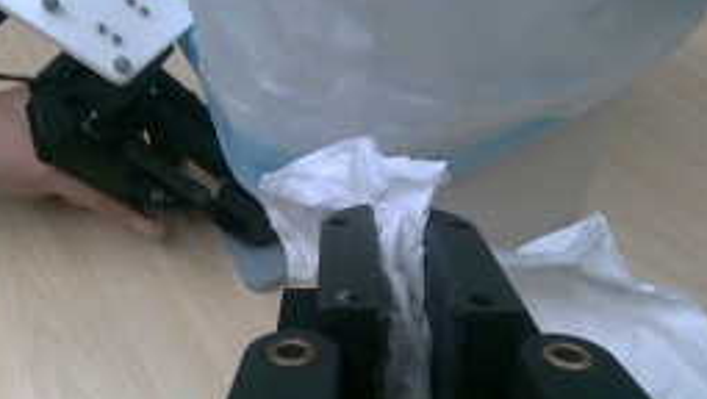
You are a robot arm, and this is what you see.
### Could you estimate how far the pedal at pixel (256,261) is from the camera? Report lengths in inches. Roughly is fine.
That's 13 inches.

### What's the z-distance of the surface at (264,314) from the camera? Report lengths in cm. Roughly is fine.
31 centimetres.

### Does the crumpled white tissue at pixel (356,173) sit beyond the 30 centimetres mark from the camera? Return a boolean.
false

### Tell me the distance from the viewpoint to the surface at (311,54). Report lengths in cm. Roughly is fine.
Depth: 17 centimetres.

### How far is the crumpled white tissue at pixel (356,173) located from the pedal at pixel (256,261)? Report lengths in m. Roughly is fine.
It comes to 0.22 metres.

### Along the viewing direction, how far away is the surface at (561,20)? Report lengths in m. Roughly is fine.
I'd estimate 0.16 metres.

